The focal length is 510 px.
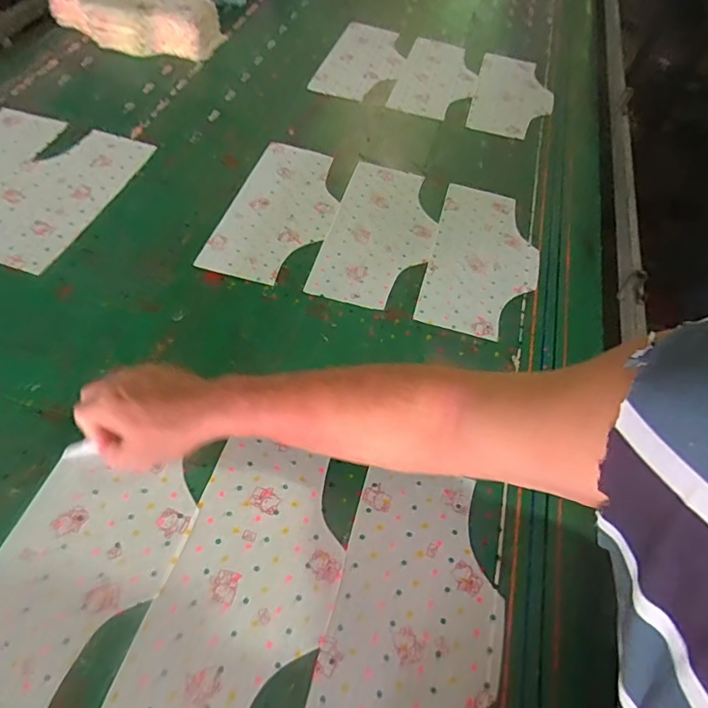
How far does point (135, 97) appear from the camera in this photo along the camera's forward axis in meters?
1.00

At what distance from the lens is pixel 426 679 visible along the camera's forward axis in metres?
0.48

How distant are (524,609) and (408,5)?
151.9 cm

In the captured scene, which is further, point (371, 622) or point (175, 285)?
point (175, 285)

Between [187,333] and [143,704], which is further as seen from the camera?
[187,333]

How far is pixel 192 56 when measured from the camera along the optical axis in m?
1.10

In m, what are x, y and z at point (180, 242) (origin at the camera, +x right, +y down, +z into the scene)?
(-0.262, -0.169, 0.782)

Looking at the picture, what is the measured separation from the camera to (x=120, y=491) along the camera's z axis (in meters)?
0.56

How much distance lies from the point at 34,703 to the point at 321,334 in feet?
1.53

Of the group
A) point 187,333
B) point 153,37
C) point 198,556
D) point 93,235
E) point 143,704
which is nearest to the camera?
point 143,704

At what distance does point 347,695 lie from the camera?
0.47m

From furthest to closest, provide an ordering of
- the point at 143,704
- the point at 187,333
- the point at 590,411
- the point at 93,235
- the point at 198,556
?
1. the point at 93,235
2. the point at 187,333
3. the point at 198,556
4. the point at 143,704
5. the point at 590,411

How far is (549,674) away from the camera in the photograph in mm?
482

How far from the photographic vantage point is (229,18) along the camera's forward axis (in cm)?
126.1

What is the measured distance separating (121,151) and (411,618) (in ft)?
2.80

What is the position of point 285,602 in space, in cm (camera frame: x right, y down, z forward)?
(-6.7, 24.3, 50.9)

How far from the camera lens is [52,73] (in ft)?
3.38

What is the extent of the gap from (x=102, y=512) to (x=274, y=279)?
0.37 metres

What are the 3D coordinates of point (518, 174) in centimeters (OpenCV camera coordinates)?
(31.8, -34.7, 98.4)

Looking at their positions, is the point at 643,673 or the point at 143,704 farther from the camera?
the point at 143,704

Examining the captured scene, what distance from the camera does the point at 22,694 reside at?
45.7 cm

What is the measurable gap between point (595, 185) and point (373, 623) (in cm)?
90.6

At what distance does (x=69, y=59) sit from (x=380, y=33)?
67.9cm
